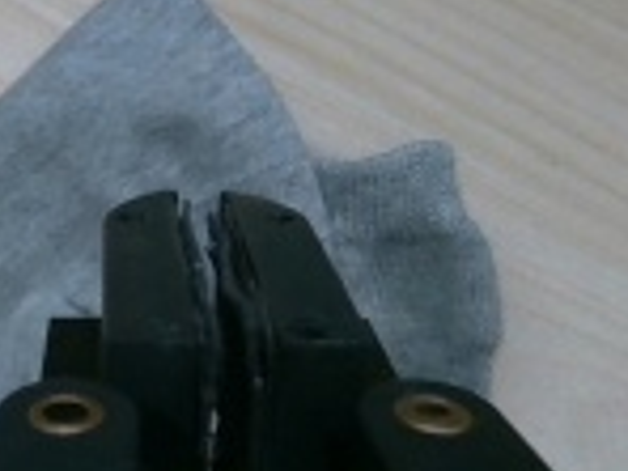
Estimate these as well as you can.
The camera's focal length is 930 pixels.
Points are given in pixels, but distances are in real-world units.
Based on this photo, what's the distance between point x=146, y=31 and point x=388, y=120? 5.7cm
Tell me by how much point x=613, y=413 is farther from the camera than point x=70, y=354. 7.8cm
ok so point x=468, y=91 and point x=40, y=405, which one is further away from the camera in this shot point x=468, y=91
Are the camera and point x=146, y=31 separated by more than 30cm? no
please estimate depth for point x=2, y=61 16.8cm
Camera-to-point x=388, y=120 range? 17.7cm
Judging from the image, how far is point x=468, y=91 from point x=40, y=405? 13.3cm
